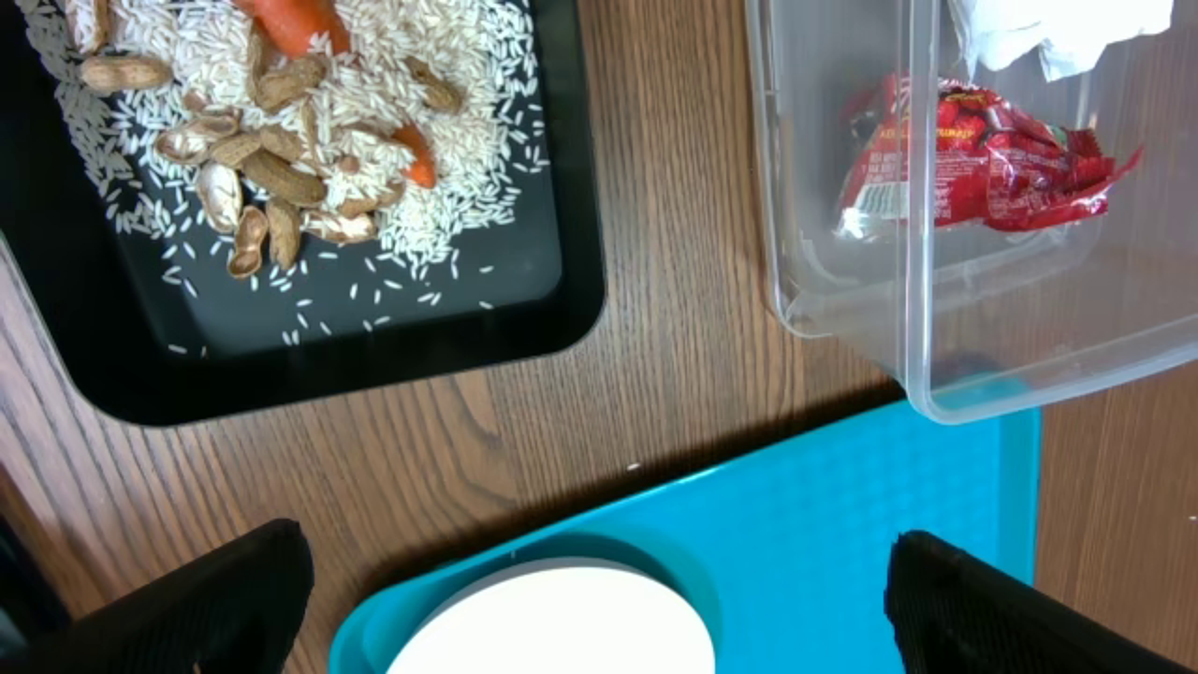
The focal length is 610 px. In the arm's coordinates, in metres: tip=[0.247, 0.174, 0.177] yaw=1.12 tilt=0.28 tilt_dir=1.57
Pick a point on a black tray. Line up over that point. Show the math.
Black tray: pixel (118, 315)
Where the gripper would land: (492, 280)
Offset right in the image ~ -0.140 m
Offset up in the image ~ -0.005 m
Image right, in the arm's axes = (cos(yaw), sin(yaw)) = (cos(1.12), sin(1.12)) = (0.436, 0.900)
Image up, in the arm's axes = (-sin(yaw), cos(yaw)) = (-0.900, 0.436)
Move = offset right * image right + offset up * image up = -0.140 * (0.436, 0.900) + (-0.005) * (-0.900, 0.436) = (-0.057, -0.128) m
New position = tip + move = (0.247, 0.174) + (-0.057, -0.128) = (0.190, 0.046) m
Length of the move = sqrt((-0.057)**2 + (-0.128)**2) = 0.140 m
Lined up before moving (within 0.02 m)? 0.140 >= 0.02, so no
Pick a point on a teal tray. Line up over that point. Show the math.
Teal tray: pixel (762, 534)
Where the gripper would land: (492, 280)
Offset right in the image ~ 0.146 m
Offset up in the image ~ -0.156 m
Image right, in the arm's axes = (cos(yaw), sin(yaw)) = (cos(1.12), sin(1.12)) = (0.436, 0.900)
Image up, in the arm's axes = (-sin(yaw), cos(yaw)) = (-0.900, 0.436)
Move = offset right * image right + offset up * image up = 0.146 * (0.436, 0.900) + (-0.156) * (-0.900, 0.436) = (0.204, 0.063) m
New position = tip + move = (0.247, 0.174) + (0.204, 0.063) = (0.451, 0.237) m
Length of the move = sqrt(0.204**2 + 0.063**2) = 0.214 m
Lined up before moving (within 0.02 m)? 0.214 >= 0.02, so no
